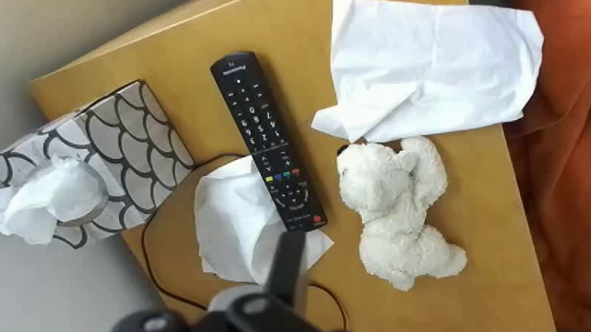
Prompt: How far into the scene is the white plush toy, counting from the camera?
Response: It's 54.2 cm away.

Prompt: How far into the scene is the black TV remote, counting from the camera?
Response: It's 54.9 cm away.

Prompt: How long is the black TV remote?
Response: Around 21.5 cm, longest side.

